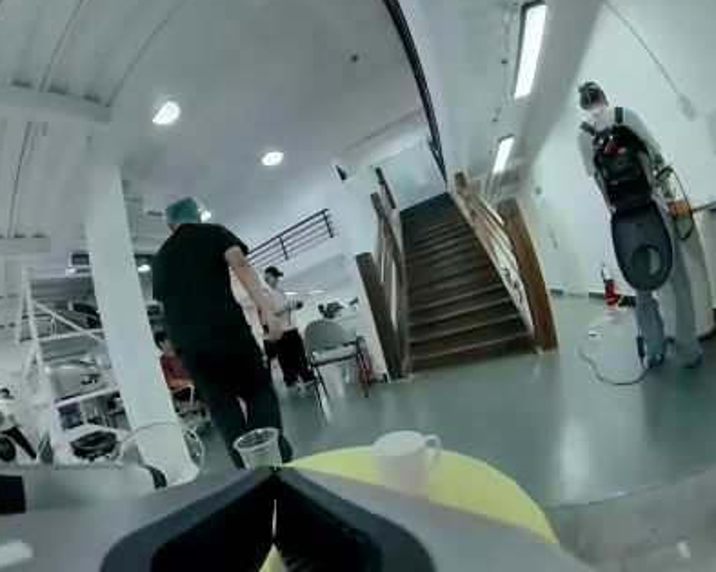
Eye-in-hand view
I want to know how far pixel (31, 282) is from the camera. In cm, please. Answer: ~90.9 cm
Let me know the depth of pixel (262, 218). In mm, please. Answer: ~6800 mm
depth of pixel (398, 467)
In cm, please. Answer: ~36.4 cm
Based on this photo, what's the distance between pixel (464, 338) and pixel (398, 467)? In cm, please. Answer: ~253.6 cm
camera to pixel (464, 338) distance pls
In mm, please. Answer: ~2695 mm
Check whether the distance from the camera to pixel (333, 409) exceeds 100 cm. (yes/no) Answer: Yes
